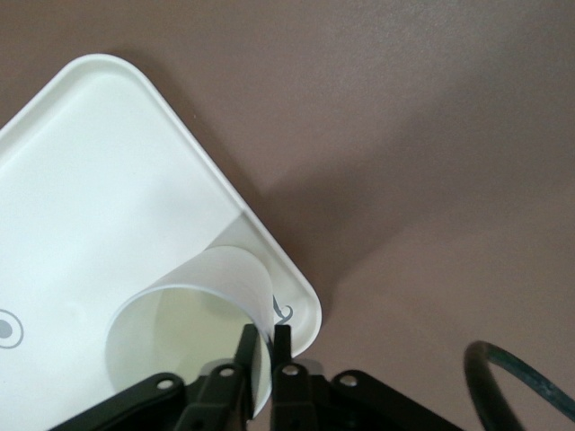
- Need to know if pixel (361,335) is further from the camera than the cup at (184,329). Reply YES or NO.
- YES
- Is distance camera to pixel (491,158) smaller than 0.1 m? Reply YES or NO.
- NO
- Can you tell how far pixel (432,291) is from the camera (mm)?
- ~222 mm
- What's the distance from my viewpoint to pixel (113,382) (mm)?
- ~142 mm
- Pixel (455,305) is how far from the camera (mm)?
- ~223 mm
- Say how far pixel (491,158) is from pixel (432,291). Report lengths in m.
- ~0.089 m
